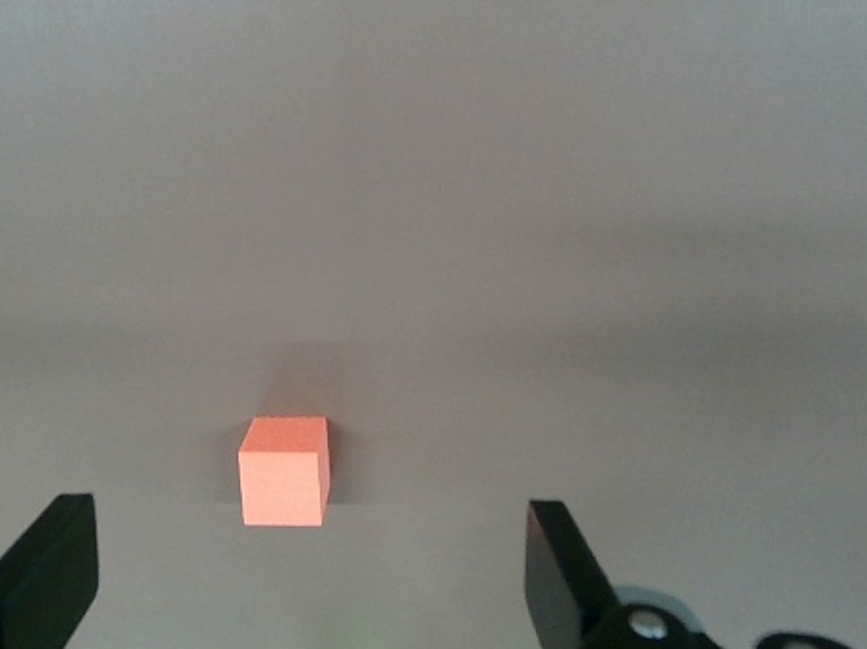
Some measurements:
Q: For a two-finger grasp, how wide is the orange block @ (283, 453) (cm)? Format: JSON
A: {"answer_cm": 6.8}
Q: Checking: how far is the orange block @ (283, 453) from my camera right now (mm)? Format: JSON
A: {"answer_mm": 554}
